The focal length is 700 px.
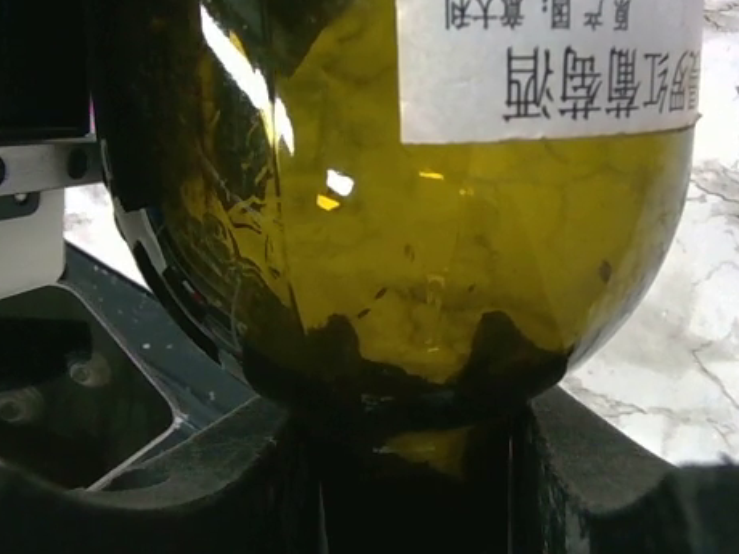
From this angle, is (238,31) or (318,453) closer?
(238,31)

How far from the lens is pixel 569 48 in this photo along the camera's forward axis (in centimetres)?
7.3

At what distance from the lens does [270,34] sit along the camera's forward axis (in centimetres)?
7.6

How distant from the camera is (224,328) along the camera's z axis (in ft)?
0.31

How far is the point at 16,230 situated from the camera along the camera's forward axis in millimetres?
137

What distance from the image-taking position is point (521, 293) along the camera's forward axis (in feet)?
0.27

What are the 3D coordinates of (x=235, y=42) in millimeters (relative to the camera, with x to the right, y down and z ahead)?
(-15, -26, 78)

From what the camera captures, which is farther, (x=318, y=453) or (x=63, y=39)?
(x=63, y=39)

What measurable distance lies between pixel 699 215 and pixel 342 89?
30.0cm

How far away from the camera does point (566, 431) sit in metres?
0.09

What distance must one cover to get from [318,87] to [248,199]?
0.02m

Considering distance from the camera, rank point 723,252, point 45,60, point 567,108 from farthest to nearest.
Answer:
point 723,252 > point 45,60 > point 567,108

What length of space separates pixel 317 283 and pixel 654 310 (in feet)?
0.97

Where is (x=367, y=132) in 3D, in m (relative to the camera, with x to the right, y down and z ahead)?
(0.000, -0.016, 0.076)

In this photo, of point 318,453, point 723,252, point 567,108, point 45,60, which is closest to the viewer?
point 567,108

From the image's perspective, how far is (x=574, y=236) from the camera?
8.2 centimetres

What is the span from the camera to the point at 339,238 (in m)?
0.08

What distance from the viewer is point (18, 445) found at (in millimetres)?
146

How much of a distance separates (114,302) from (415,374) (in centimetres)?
44.9

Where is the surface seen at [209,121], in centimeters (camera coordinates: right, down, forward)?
(-1.8, -1.8, 8.3)

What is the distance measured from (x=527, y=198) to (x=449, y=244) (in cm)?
1.0

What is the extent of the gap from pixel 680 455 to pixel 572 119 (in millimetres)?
313

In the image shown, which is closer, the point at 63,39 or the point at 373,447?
the point at 373,447
